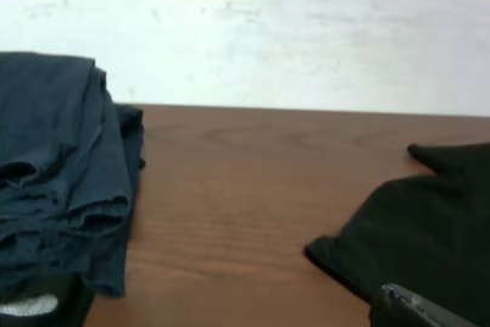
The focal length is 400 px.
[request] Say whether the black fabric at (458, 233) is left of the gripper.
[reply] no
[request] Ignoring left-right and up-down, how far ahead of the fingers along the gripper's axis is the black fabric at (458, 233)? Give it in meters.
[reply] Around 0.234 m forward.
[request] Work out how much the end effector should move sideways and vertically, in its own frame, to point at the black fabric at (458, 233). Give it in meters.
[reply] Shift 0.255 m right and 0.147 m down.
